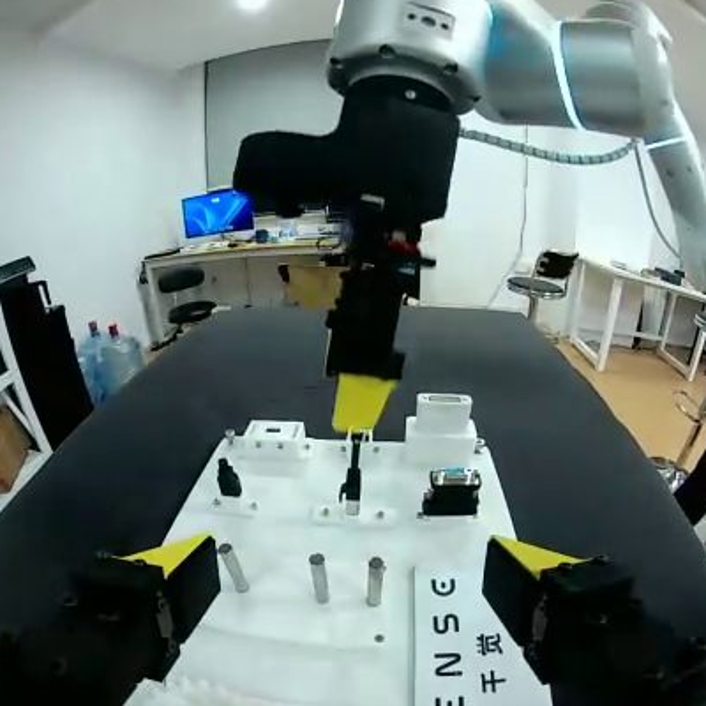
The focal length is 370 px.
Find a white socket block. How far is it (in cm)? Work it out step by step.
Pixel: (443, 413)
Endpoints: (417, 414), (470, 414)
Apparent size = 470 - 417 = 53 px
Physical size ≈ 4.4 cm
Depth = focal length * physical size / apparent size = 370 * 4.4 / 53 = 30.7 cm
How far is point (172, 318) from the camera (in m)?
1.947
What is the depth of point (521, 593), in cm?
8.1
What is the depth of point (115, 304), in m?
2.103
